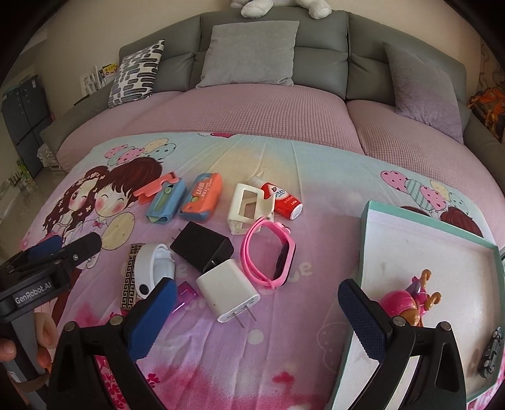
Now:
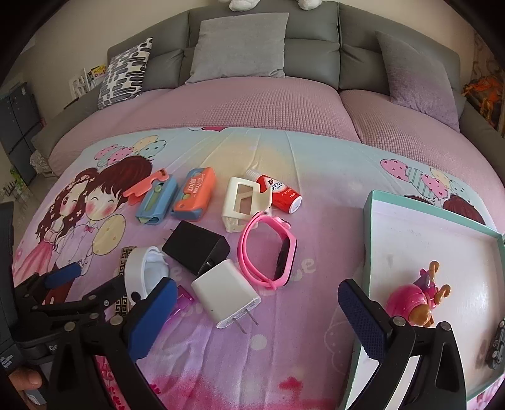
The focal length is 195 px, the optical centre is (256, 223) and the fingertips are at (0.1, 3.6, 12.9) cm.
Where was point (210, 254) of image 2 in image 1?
[215, 253]
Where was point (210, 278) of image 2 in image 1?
[213, 276]
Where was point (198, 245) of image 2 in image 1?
[203, 245]
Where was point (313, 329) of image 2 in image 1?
[307, 327]
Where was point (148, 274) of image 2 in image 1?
[156, 269]
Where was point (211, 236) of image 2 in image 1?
[216, 236]
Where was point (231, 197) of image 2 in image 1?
[236, 202]
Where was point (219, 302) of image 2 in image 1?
[221, 297]
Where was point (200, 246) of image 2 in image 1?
[206, 246]
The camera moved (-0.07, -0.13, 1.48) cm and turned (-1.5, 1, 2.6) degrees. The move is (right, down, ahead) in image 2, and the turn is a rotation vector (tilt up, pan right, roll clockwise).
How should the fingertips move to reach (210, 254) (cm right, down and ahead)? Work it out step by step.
In image 1: (215, 253)
Lens distortion: small
With the camera's turn undone = (215, 253) rotated by (1.5, -1, -2.6) degrees = (213, 250)
Parallax in y = 250 - 254 = -4 px, too small to triangulate
Depth by eye ≈ 15.6 cm
Right of the camera = (x - centre x) · depth / focal length = (210 - 256) · 15.6 / 195 = -3.7 cm
Down from the camera = (y - centre y) · depth / focal length = (254 - 223) · 15.6 / 195 = 2.5 cm
Offset = (right, down, depth) - fingertips = (-3.7, 2.5, 15.6) - (0.1, 3.6, 12.9) = (-3.8, -1.1, 2.7) cm
If I closed now, would that point be between the fingertips? no
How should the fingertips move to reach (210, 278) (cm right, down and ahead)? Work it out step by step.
In image 1: (213, 276)
Lens distortion: small
With the camera's turn undone = (213, 276) rotated by (1.5, -1, -2.6) degrees = (212, 273)
Parallax in y = 273 - 278 = -5 px, too small to triangulate
Depth by eye ≈ 14.6 cm
Right of the camera ≈ -3.6 cm
Down from the camera ≈ 4.4 cm
Offset = (right, down, depth) - fingertips = (-3.6, 4.4, 14.6) - (0.1, 3.6, 12.9) = (-3.7, 0.8, 1.7) cm
If I closed now, would that point be between the fingertips? maybe
